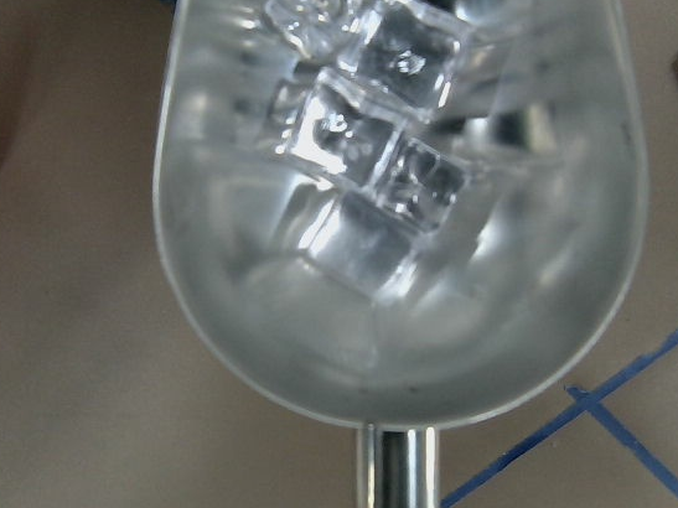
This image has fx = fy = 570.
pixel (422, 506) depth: 12.6 centimetres
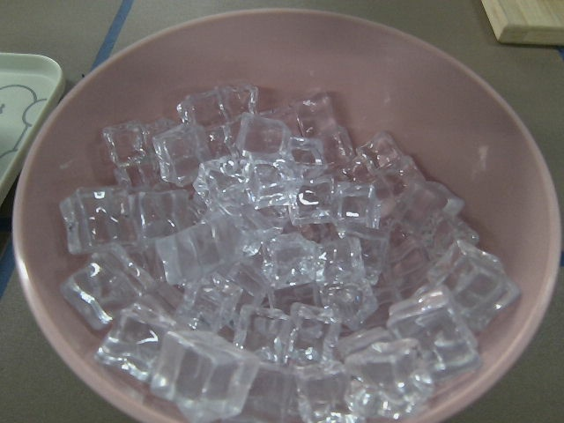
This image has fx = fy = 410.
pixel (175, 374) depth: 12.7 centimetres
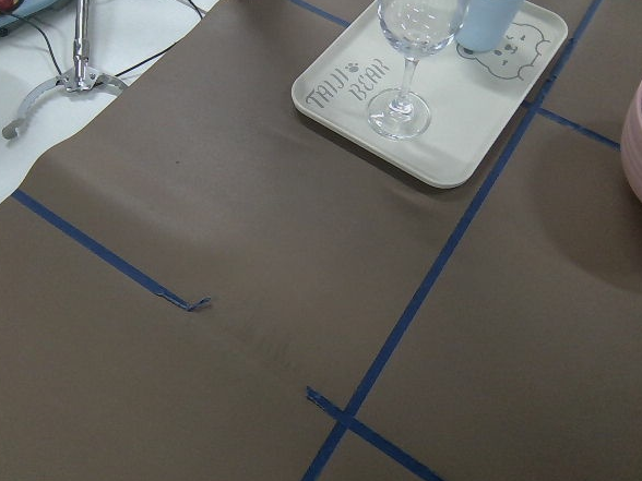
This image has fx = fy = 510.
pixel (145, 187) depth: 51.7 centimetres
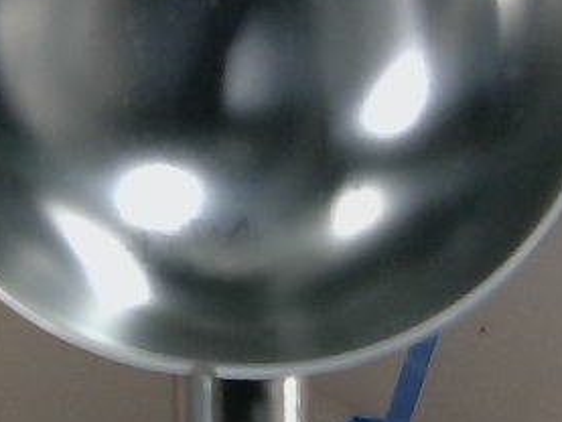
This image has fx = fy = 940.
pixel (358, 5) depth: 16.4 centimetres
